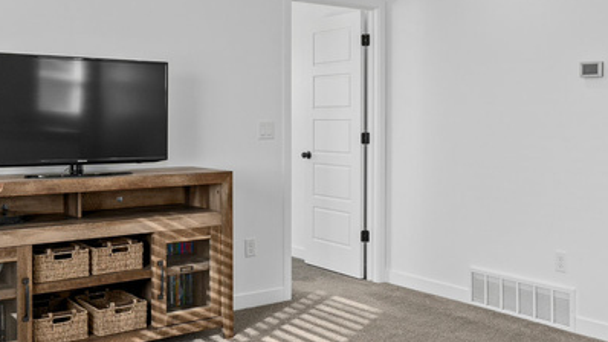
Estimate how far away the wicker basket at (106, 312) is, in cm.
372.5
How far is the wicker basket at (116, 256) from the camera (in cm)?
369.9
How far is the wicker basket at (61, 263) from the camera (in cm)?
351.6
